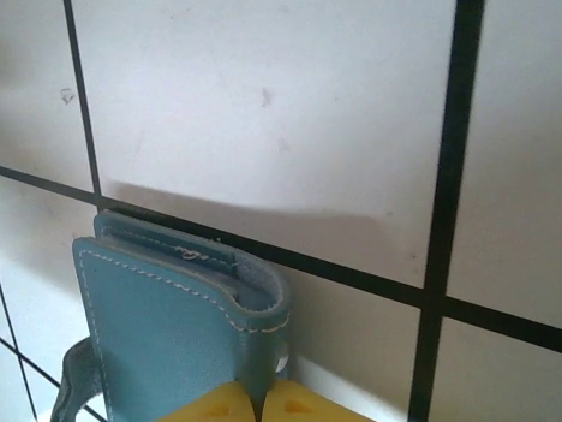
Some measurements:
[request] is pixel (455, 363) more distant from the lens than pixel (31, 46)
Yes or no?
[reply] no
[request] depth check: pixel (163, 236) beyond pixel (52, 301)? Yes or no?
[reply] no
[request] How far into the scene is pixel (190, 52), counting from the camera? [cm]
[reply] 10.0 cm
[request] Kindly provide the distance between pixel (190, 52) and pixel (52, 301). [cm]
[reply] 12.9 cm
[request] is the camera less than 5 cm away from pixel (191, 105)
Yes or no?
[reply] no
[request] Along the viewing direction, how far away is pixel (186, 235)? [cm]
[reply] 11.3 cm
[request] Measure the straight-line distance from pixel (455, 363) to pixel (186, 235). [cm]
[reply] 6.5 cm
